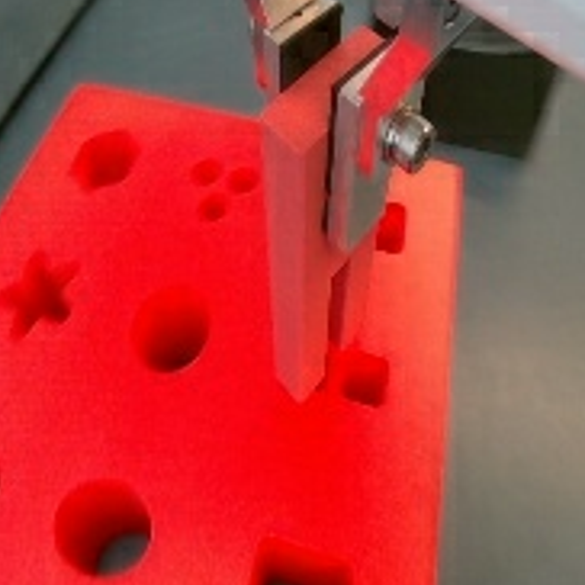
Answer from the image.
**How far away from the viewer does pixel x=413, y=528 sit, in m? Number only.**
0.187

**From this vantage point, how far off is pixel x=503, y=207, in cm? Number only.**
32.8

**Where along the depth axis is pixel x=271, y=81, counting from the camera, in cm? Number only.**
12.9

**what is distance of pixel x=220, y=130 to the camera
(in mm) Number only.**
285

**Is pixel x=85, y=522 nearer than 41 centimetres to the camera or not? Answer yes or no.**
Yes

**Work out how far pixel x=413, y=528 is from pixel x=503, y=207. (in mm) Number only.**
201

